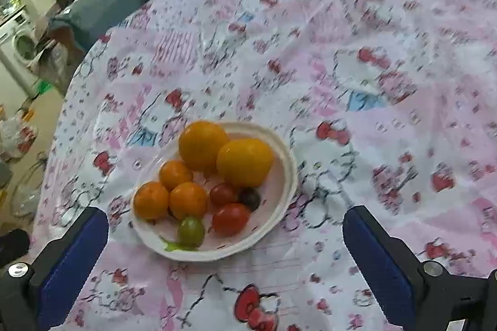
Could you tell me the width of the small red tomato at pixel (227, 222)?
A) 0.081 metres
B) 0.040 metres
Answer: B) 0.040 metres
The small red tomato at pixel (227, 222) and the plate at pixel (279, 186): distance?
A) 0.068 metres
B) 0.040 metres
Answer: A) 0.068 metres
The small red tomato at pixel (227, 222) — depth?
A) 0.278 metres
B) 0.563 metres
Answer: A) 0.278 metres
How far away from the viewer does the plate sit?
A) 0.301 metres
B) 0.533 metres
Answer: A) 0.301 metres
